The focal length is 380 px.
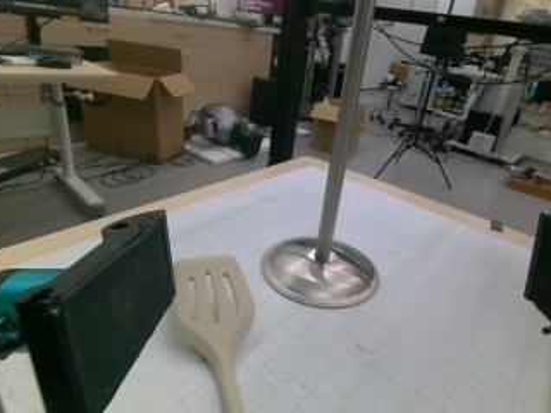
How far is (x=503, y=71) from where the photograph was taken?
3.429 metres

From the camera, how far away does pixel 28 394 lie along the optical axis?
0.297m

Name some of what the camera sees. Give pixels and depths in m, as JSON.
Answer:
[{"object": "spatula blade", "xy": [209, 302], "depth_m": 0.386}]

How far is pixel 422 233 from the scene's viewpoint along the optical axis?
0.585 meters

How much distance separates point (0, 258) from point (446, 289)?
1.710ft

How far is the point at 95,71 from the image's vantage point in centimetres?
152.8

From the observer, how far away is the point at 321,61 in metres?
3.823

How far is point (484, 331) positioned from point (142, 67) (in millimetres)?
2533

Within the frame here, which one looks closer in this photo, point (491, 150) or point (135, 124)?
point (135, 124)

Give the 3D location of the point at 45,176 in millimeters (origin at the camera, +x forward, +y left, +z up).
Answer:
(2113, 1218, 161)

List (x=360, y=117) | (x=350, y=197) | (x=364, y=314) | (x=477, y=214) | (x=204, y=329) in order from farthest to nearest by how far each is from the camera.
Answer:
(x=360, y=117) → (x=477, y=214) → (x=350, y=197) → (x=364, y=314) → (x=204, y=329)

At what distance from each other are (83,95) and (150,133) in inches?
20.43

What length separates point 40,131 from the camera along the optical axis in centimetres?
186.0

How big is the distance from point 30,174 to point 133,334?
7.901 feet

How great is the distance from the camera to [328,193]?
0.423m

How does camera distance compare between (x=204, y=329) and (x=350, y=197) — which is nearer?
(x=204, y=329)

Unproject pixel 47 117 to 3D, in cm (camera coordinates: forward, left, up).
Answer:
(185.2, 106.0, 41.5)

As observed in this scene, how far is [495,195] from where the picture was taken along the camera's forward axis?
256.1 cm
